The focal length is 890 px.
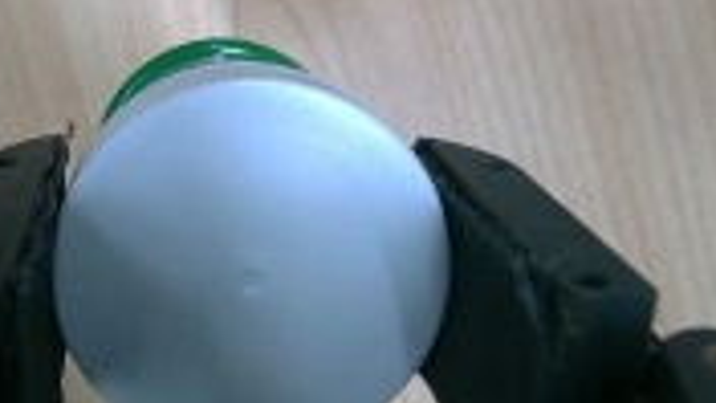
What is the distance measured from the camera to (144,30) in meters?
0.206

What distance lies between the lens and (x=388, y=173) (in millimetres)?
87

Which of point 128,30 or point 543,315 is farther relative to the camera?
point 128,30

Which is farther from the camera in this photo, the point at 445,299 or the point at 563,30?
the point at 563,30

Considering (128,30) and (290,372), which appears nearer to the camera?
(290,372)

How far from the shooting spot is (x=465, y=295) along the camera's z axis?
0.292 ft

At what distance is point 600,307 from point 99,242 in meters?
0.043

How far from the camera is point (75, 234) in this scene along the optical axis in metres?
0.081

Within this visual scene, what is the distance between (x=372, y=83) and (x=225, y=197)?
142 mm

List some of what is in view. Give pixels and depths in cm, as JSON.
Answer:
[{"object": "white round-bottomed bottle", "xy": [246, 274], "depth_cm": 8.4}]

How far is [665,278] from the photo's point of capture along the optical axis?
0.808 ft

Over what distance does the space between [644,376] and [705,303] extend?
0.184 m

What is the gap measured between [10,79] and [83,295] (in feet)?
0.447

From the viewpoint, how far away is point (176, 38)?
0.682ft

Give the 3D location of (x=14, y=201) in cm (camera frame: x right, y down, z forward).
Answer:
(-3.3, 0.0, 8.2)

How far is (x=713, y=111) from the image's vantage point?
24.2 centimetres

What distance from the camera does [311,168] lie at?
0.277ft

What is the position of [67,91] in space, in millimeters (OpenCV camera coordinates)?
(-70, -26, 204)
